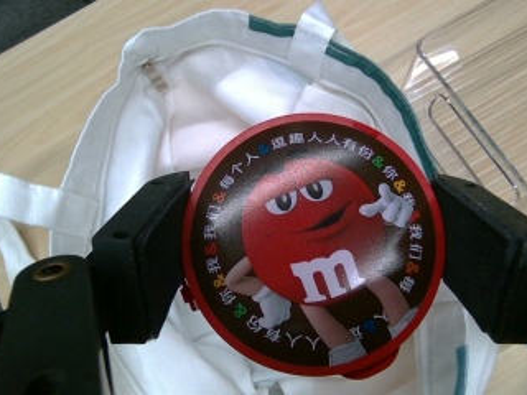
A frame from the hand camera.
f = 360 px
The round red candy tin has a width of 0.059 metres.
